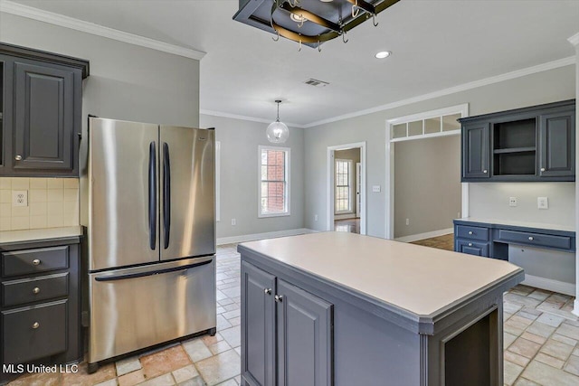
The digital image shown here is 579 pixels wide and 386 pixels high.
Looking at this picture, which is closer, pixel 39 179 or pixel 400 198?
pixel 39 179

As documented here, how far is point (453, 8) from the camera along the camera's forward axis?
2.44m

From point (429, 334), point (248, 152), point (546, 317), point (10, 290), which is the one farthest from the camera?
point (248, 152)

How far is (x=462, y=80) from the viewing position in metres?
4.14

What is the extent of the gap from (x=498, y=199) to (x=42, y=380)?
5009 mm

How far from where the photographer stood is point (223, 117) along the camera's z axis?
6.17 meters

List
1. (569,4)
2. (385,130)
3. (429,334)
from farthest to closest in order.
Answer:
(385,130) → (569,4) → (429,334)

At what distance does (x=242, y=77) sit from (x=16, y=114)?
2.53 m

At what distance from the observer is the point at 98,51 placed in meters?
2.67

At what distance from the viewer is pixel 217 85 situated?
4.38m

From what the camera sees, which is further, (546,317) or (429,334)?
(546,317)

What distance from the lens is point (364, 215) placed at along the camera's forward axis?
5949 millimetres

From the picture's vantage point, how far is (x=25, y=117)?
6.81 ft

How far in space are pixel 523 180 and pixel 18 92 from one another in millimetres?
4829

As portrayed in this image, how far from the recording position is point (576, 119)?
9.66 feet

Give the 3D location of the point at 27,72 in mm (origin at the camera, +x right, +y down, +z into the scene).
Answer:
(-1791, -823, 2066)

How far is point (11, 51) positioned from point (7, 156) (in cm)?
69

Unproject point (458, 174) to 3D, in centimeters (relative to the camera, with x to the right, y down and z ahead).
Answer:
(411, -46, 736)

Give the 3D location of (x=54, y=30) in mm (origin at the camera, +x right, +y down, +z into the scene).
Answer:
(-1957, -1358, 2520)

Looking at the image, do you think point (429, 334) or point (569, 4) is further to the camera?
point (569, 4)

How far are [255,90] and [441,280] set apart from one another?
4.08 metres

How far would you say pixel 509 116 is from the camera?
3.62 m

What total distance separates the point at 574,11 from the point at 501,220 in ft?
7.83
